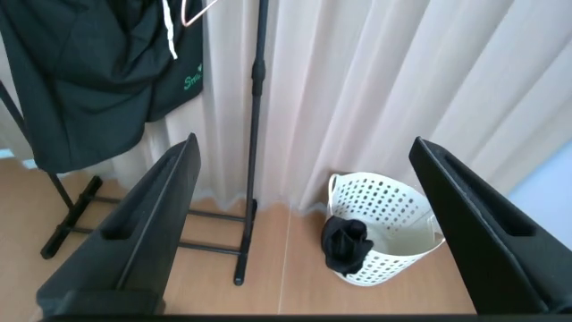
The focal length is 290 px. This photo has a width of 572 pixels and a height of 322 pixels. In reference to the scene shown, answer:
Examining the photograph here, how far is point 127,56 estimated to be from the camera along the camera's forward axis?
639 mm

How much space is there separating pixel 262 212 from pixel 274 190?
0.441 ft

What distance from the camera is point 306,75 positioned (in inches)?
36.83

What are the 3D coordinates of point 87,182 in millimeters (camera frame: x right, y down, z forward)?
(-953, 104, 1375)

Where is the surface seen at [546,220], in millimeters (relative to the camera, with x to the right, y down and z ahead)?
(922, 210, 997)

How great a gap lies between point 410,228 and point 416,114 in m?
0.53

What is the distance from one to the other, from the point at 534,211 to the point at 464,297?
1.637 feet

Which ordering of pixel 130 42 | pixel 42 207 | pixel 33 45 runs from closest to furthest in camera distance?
1. pixel 33 45
2. pixel 130 42
3. pixel 42 207

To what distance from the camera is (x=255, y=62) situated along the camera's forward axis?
655 millimetres

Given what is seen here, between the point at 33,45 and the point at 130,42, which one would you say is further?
the point at 130,42

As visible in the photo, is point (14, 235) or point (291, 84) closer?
point (291, 84)

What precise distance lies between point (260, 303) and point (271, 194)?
0.48 metres

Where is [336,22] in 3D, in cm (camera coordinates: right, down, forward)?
(14.0, -36.9, 76.6)

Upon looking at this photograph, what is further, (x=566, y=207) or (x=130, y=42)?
(x=566, y=207)

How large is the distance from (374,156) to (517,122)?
1.520ft

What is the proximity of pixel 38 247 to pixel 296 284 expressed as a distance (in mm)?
1049

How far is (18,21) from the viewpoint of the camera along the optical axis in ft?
1.55

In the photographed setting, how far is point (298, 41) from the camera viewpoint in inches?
32.19

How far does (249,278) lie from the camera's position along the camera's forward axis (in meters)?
1.17

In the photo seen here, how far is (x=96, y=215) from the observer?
49.67 inches

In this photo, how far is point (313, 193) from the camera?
1.33 metres

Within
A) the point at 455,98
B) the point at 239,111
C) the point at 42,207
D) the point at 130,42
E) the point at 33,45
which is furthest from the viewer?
the point at 42,207

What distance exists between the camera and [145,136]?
3.802 ft
